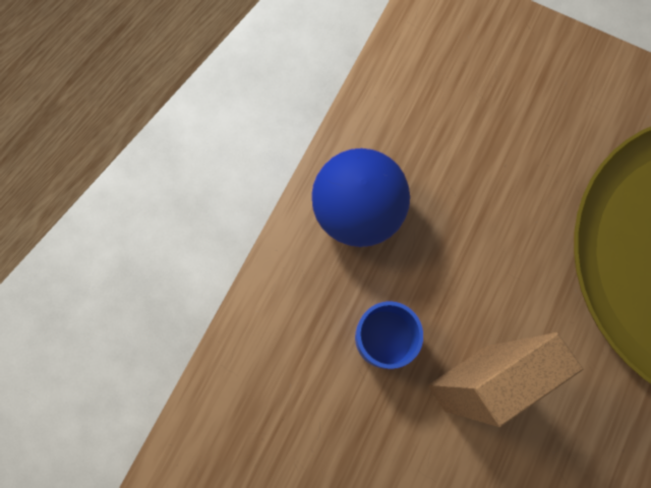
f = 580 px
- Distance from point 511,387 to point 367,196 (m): 0.145 m
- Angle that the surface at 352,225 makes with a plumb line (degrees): 39 degrees
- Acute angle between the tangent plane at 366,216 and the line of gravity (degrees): 53 degrees
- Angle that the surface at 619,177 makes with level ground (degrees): 20 degrees
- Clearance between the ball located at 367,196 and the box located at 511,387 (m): 0.096 m
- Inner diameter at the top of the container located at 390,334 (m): 0.038 m
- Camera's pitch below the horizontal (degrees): 77 degrees
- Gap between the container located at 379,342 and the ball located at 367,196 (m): 0.039 m
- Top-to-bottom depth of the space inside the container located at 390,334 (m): 0.032 m
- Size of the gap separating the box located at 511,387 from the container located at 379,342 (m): 0.022 m
